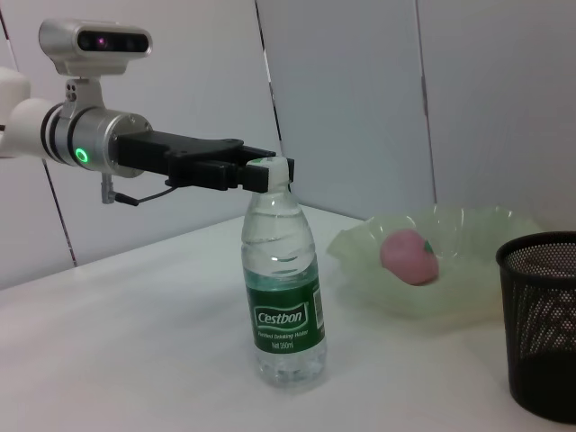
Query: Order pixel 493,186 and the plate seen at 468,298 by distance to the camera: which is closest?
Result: the plate seen at 468,298
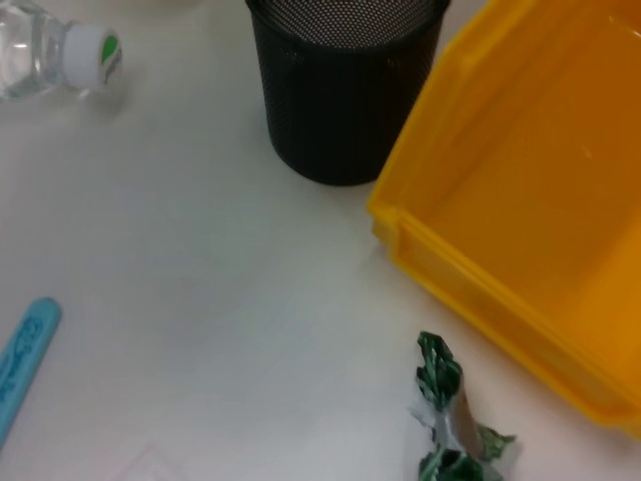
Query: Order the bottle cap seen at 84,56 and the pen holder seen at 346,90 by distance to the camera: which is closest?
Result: the pen holder
